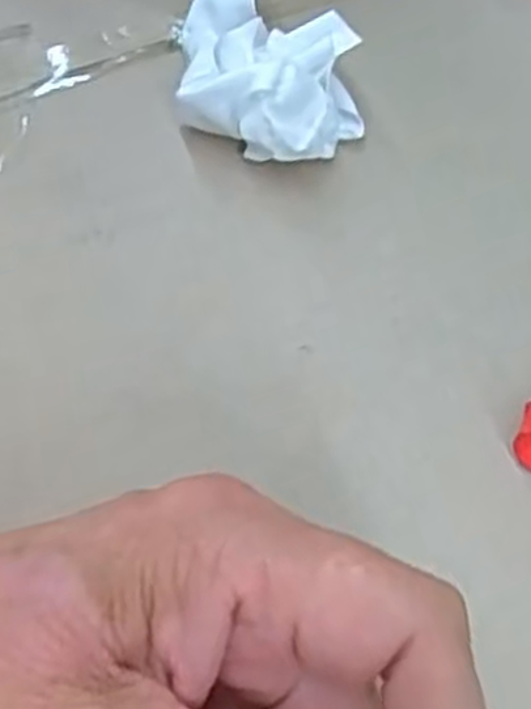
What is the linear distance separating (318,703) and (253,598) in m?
0.029

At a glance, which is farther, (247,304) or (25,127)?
(25,127)

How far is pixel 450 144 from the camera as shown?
289 mm

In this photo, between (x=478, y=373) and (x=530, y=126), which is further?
(x=530, y=126)

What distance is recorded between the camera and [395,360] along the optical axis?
26.4 centimetres

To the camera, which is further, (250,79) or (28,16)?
(28,16)

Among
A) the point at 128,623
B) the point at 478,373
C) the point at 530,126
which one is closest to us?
the point at 128,623

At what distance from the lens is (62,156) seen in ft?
0.967

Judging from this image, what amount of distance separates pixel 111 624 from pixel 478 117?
18.6cm

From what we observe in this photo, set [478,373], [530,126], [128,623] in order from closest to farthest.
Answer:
[128,623] < [478,373] < [530,126]

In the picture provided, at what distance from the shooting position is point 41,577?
0.178 meters

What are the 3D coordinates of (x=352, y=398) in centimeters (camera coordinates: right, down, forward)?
(2.3, 1.1, 26.2)

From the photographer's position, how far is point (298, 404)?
0.263 meters

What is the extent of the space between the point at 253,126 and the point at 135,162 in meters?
0.041

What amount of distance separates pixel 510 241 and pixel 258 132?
7.7 centimetres

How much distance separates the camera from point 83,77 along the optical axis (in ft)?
1.008

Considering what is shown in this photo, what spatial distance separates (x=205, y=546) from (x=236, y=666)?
0.024 m

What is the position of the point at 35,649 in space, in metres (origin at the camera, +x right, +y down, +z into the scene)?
(-0.036, 0.046, 0.170)

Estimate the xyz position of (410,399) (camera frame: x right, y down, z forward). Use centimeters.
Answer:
(3.7, 1.1, 26.1)

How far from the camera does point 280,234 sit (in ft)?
0.915

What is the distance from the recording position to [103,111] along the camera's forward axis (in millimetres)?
302

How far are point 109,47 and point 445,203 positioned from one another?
0.119 meters

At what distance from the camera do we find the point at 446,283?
271 mm
